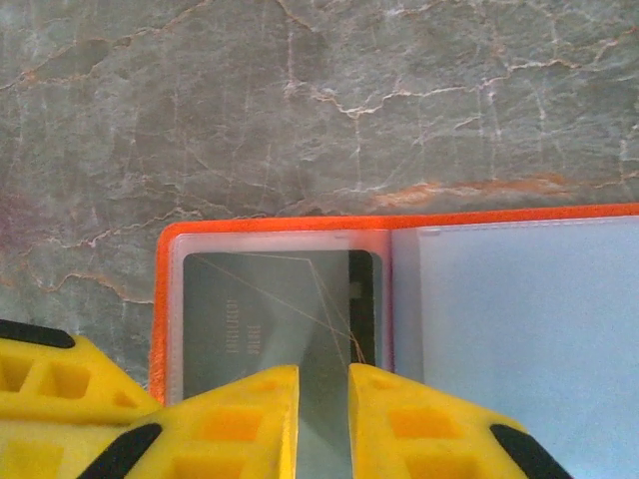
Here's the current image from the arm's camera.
Q: How far does the point at (525, 275) lie from the point of view of this shot, in inches? Answer in JSON.
A: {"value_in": 3.5}
Q: Depth of the point at (70, 145) from the viewer, in inches? Answer in JSON.
A: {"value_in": 6.9}
Q: Camera-to-point at (577, 244) range, in inches? Answer in JSON.
A: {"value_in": 3.4}
Q: From the camera's point of view, which is nearer: the point at (530, 232) or the point at (121, 180)? Answer in JSON.
A: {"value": "point at (530, 232)"}
Q: does the point at (260, 316) exceed 2.9 in in distance from the camera
Answer in JSON.
A: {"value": true}
Q: Depth of the point at (36, 340) from the viewer, in inches? Answer in JSON.
A: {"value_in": 3.9}
Q: I need the actual distance from the point at (260, 316) to the point at (70, 145), not the on-screen one. Give it in inches. Answer in JSON.
A: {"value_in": 5.3}
